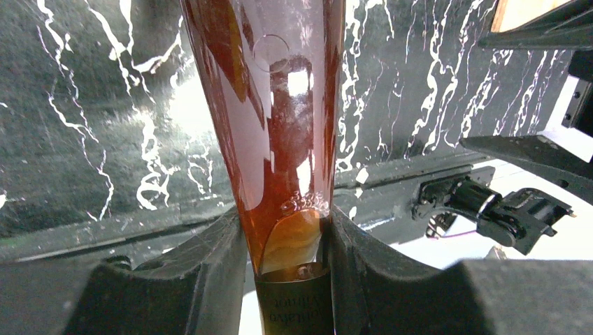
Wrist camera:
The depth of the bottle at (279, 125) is 9.6cm.
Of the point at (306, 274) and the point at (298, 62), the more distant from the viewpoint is the point at (306, 274).
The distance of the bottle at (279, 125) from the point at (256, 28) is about 2.9cm.
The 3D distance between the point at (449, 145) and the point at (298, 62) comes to 45.0cm.
